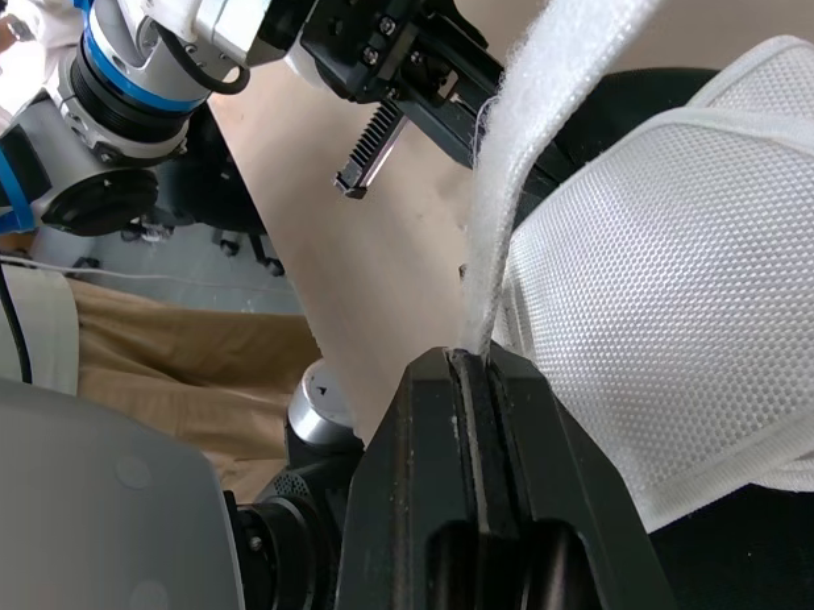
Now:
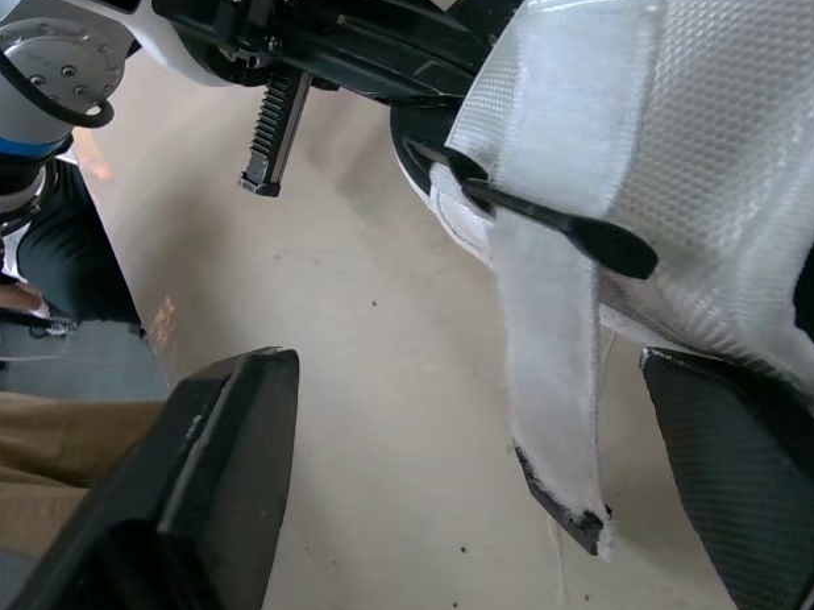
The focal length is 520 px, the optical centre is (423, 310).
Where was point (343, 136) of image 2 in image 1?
hidden
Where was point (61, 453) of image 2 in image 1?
[172, 353]
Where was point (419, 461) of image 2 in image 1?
hidden
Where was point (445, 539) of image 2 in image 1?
hidden
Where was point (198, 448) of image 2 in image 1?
on the gripper
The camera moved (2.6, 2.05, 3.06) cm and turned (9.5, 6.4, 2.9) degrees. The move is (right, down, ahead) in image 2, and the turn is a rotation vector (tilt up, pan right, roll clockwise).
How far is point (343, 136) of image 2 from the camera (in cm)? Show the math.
Same point in image 1: hidden, so can't triangulate
Depth by eye ≈ 22.2 cm
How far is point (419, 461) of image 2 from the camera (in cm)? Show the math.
Same point in image 1: hidden, so can't triangulate
Depth by eye ≈ 15.1 cm
